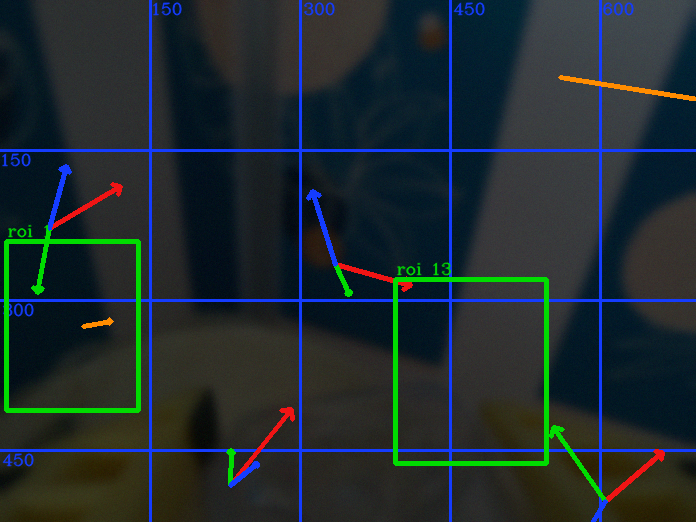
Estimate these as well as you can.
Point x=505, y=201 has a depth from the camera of 45.8 cm.
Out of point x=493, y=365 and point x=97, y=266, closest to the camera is point x=97, y=266.
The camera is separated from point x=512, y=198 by 45.4 cm.
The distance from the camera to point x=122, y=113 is 34.7 cm.
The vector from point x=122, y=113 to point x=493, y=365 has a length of 49.4 cm.
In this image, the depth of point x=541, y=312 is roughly 49.5 cm.
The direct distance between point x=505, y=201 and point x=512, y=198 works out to 0.8 cm.
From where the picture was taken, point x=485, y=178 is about 45.5 cm away.
